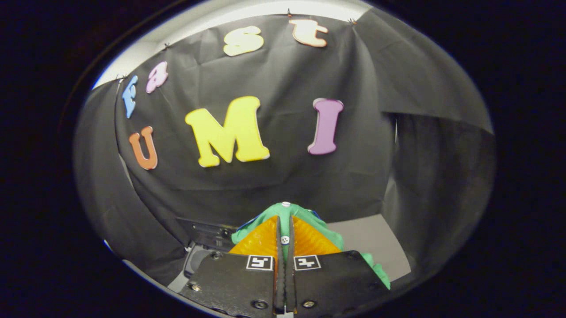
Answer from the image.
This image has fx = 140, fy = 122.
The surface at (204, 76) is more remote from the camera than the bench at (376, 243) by 75 mm.
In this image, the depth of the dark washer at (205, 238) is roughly 420 mm.
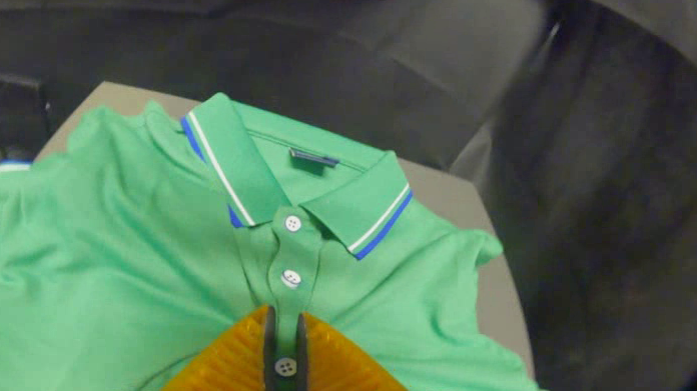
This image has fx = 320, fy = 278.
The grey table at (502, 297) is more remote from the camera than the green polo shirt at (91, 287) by 111 mm.
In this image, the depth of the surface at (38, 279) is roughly 85 mm.
